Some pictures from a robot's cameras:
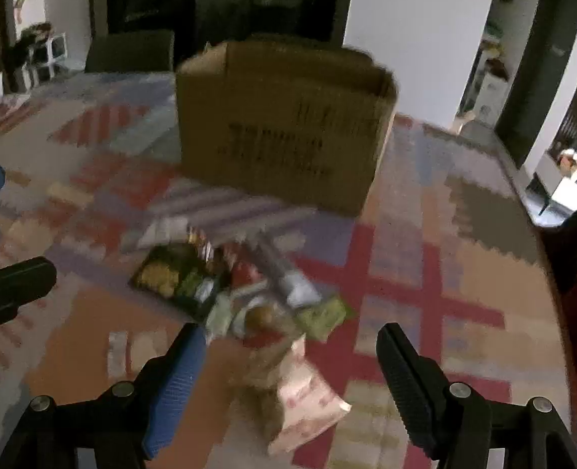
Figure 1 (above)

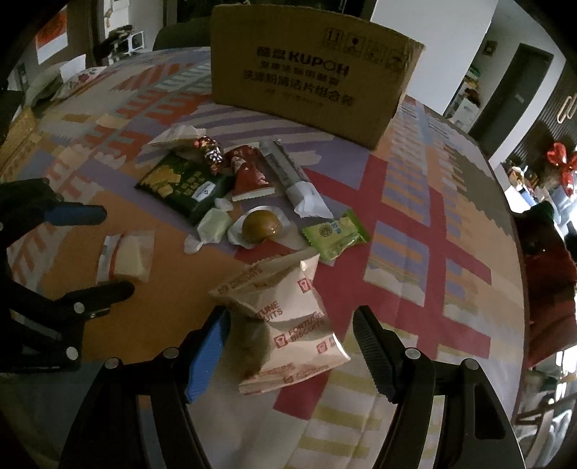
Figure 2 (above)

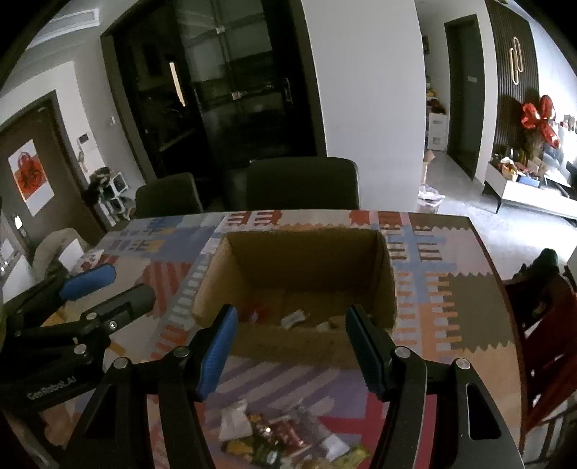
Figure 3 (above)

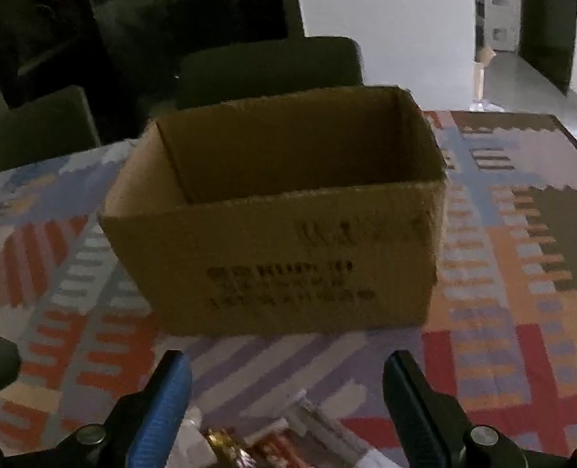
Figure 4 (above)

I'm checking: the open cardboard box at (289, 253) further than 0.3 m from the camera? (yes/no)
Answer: no
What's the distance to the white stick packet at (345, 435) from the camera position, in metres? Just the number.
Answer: 0.247
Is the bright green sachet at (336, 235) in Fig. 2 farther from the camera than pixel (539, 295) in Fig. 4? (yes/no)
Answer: no
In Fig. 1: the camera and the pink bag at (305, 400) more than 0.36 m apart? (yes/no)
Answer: no
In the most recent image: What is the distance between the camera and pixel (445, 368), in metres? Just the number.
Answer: 0.284
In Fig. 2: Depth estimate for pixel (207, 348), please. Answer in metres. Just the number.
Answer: 0.084
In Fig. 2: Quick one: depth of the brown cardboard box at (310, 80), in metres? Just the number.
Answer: 0.189
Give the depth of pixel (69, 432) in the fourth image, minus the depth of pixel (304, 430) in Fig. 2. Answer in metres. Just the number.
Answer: 0.179
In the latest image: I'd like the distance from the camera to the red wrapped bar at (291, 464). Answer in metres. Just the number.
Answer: 0.233
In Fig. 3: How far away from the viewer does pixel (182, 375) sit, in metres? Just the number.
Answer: 0.063
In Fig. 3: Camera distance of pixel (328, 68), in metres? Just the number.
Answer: 0.862
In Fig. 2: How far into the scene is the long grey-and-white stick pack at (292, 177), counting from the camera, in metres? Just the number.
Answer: 0.178
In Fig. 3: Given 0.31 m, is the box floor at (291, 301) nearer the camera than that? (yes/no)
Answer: no
